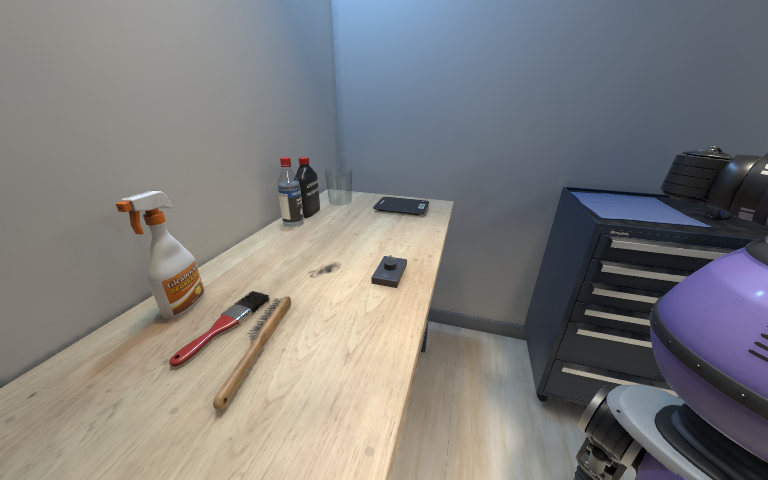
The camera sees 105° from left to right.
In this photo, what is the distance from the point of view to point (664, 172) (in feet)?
4.210

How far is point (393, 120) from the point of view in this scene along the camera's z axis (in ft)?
4.944

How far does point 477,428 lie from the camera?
1334 millimetres

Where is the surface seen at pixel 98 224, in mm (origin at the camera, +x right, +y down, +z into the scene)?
(-582, -32, 604)

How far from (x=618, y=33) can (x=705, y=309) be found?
3.752 feet

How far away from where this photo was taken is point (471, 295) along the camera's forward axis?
180.9 centimetres

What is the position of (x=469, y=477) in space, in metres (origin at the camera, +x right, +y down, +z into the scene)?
(0.335, 0.931, 1.162)

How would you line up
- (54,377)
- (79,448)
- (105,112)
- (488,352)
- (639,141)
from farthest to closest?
(488,352) → (639,141) → (105,112) → (54,377) → (79,448)

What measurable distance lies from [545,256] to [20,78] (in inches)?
69.76

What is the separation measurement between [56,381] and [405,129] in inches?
57.05

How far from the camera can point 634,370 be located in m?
1.169

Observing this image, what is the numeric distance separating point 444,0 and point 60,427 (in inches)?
66.30

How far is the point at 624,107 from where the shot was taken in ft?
4.031

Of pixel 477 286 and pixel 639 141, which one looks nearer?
pixel 639 141

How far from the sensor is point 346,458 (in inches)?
15.81

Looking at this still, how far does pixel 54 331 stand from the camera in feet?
1.835

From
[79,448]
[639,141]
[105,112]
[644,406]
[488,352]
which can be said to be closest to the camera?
[79,448]

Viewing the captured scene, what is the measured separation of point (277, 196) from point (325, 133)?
1.606 feet

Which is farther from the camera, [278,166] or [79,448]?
[278,166]

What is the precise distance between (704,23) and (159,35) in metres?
1.737

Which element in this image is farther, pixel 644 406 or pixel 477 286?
pixel 477 286

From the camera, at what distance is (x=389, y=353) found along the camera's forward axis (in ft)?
1.856

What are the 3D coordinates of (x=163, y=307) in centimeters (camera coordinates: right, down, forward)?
(-46.5, 14.2, 62.5)
